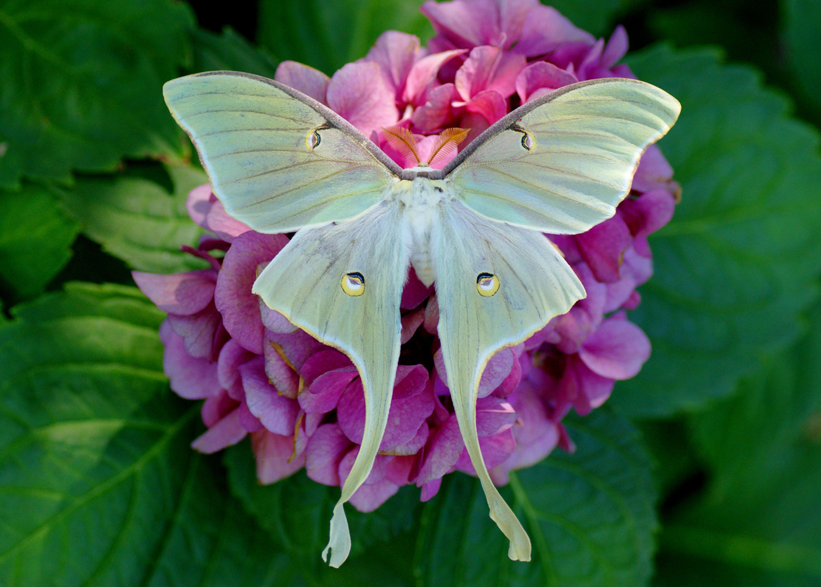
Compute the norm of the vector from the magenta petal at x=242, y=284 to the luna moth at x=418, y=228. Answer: 40mm
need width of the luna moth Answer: 86mm
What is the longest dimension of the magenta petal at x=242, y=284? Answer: 24mm
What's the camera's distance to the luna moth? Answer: 202mm
